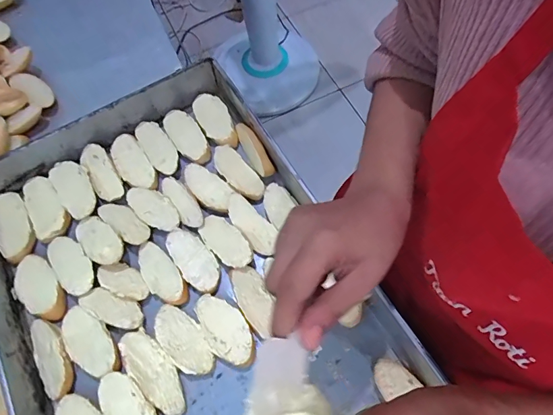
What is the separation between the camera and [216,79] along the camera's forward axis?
57.9cm

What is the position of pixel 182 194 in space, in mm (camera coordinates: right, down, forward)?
(-119, -17, 514)

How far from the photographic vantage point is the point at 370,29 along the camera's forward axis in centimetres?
159.8

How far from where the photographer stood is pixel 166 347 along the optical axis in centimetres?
43.8

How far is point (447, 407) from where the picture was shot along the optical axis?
0.250 meters

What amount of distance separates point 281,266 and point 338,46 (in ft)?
4.700

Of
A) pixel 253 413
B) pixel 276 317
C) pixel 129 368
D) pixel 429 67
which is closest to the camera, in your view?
pixel 253 413

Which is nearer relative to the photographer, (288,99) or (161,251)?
(161,251)

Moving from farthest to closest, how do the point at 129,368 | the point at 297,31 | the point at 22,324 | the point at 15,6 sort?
the point at 297,31 → the point at 15,6 → the point at 22,324 → the point at 129,368

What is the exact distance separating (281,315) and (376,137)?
199 millimetres

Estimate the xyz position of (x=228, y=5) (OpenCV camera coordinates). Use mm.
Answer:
(-187, -783, 1573)

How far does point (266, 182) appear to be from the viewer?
52.7cm

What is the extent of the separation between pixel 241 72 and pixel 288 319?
1.241m

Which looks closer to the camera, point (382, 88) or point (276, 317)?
point (276, 317)

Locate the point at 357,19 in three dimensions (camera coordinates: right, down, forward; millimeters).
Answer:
(317, -733, 1584)

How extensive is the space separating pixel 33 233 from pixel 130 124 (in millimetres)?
189

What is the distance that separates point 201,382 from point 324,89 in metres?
1.135

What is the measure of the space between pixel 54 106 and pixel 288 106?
84.0cm

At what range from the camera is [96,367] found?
439 millimetres

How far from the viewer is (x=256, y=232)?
1.598 feet

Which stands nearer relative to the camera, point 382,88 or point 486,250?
point 486,250

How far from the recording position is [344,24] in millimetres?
1579

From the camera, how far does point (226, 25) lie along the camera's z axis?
153.4 centimetres
